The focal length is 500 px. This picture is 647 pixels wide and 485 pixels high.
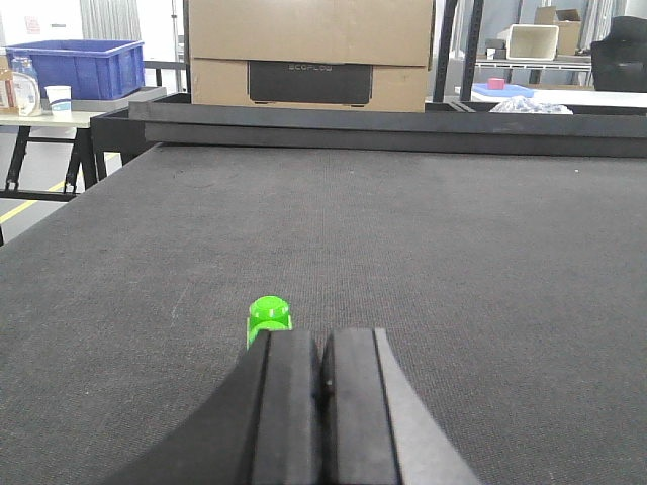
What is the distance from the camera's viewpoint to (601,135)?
971 mm

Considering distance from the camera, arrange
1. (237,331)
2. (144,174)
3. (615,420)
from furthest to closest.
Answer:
(144,174) > (237,331) > (615,420)

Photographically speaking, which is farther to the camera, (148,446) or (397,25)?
(397,25)

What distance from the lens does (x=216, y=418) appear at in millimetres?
80

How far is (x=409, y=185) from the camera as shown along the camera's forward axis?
78.0 centimetres

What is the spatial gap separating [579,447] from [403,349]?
0.422 ft

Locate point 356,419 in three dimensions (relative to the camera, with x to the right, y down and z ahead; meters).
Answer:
(0.007, 0.032, 0.080)

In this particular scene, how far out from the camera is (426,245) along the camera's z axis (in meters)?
0.571

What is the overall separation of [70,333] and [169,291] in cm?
9.0

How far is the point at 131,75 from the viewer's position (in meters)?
1.609

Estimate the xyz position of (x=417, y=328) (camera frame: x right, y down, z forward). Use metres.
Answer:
(0.086, 0.089, 0.411)

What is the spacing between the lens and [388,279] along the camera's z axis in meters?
0.491

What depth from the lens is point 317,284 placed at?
0.480 meters

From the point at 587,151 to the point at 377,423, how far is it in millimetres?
1059

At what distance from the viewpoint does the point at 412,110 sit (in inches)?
38.60

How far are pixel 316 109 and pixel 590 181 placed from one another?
19.06 inches

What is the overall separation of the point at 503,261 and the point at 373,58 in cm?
54.5

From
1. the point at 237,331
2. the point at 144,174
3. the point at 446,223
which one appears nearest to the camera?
the point at 237,331

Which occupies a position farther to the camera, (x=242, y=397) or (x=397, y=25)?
(x=397, y=25)

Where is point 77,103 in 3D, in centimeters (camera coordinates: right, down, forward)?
(-67.1, -33.6, 144.4)

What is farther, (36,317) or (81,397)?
(36,317)

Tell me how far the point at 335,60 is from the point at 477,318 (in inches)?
25.78

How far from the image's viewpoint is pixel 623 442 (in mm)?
302
